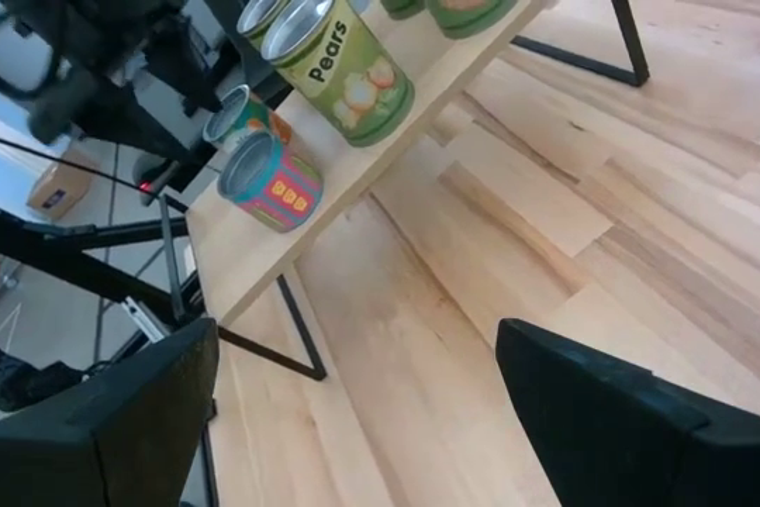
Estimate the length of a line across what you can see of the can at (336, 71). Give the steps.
Real size ≈ 6.2 cm
Endpoints: (308, 100), (373, 35)
Apparent size = √((373 - 308)² + (100 - 35)²) = 92 px
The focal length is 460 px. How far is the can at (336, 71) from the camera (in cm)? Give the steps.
Distance from the camera = focal length × real size / apparent size = 460 × 6.2 / 92 = 31.0 cm
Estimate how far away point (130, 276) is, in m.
0.632
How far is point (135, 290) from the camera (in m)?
0.638
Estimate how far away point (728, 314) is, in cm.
28.3
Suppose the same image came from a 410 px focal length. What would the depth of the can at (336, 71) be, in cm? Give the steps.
Distance from the camera = focal length × real size / apparent size = 410 × 6.2 / 92 = 27.6 cm
